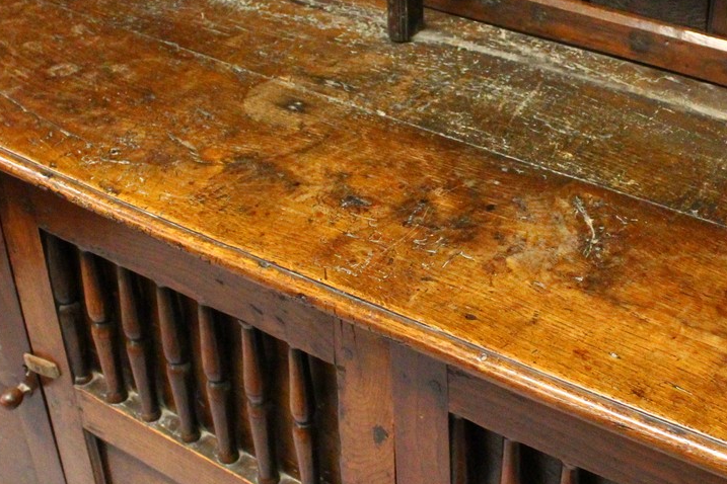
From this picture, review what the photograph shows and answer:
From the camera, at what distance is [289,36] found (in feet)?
4.67

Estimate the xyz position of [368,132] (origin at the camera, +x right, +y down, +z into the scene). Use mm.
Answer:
(6, -114, 1230)

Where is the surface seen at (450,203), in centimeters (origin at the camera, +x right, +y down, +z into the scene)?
(8, -4, 112)

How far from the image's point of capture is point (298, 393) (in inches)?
48.4

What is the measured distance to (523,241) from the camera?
1.06m

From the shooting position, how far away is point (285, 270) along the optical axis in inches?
41.5

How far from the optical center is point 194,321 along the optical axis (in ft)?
4.56

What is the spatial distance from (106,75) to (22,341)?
37 centimetres

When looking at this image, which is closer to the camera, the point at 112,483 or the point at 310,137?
the point at 310,137

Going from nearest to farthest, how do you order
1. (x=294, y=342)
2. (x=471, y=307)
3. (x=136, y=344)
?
1. (x=471, y=307)
2. (x=294, y=342)
3. (x=136, y=344)

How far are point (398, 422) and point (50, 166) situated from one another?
0.43 metres

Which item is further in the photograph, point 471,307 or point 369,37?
point 369,37

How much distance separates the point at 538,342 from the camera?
952mm

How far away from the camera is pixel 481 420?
106cm

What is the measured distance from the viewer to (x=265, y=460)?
4.38 feet

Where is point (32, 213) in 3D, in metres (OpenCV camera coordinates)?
(-0.36, -0.03, 1.37)

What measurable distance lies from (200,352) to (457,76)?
0.43 metres

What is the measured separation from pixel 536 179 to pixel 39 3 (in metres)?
0.74

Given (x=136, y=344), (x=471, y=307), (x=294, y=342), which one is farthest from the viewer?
(x=136, y=344)

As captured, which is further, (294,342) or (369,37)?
(369,37)

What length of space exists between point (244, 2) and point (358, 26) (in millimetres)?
165

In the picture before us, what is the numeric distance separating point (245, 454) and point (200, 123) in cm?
40

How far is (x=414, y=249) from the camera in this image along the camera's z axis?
3.49ft
